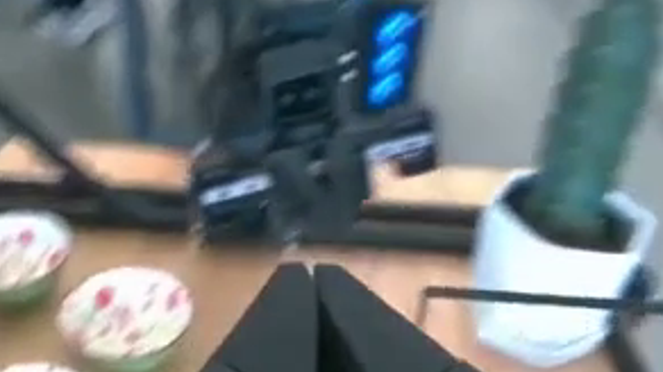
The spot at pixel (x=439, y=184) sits one hundred six centimetres from the camera.
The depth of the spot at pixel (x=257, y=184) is fifty-six centimetres.
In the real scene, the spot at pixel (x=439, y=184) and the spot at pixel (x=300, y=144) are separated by fifty-one centimetres, point to point.
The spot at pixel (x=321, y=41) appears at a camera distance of fifty-nine centimetres.
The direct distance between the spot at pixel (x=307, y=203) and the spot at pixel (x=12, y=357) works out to thirty-eight centimetres.
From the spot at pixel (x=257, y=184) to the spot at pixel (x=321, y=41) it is thirteen centimetres.
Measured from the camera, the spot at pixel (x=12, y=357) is seventy-three centimetres away.
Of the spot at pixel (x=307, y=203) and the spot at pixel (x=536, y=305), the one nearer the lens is the spot at pixel (x=307, y=203).
